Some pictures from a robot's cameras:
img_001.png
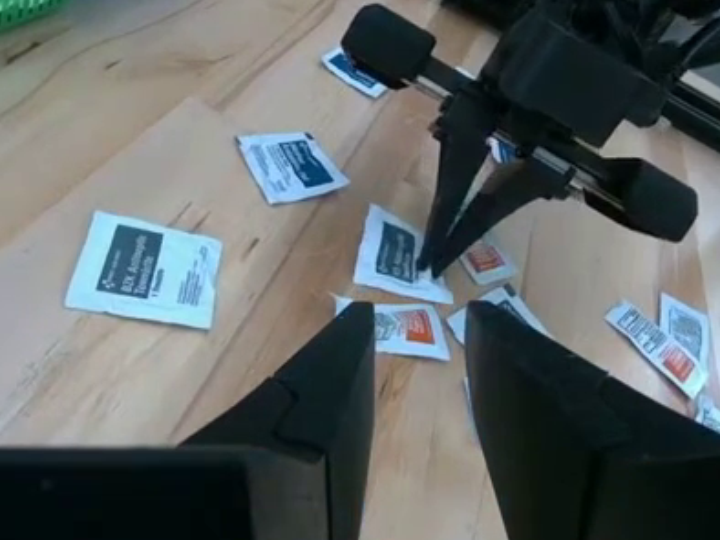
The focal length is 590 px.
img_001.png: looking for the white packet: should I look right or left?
left
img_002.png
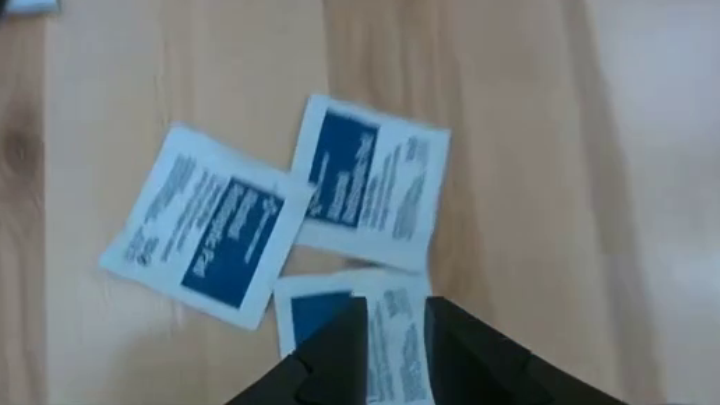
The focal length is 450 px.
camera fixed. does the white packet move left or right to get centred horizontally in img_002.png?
right
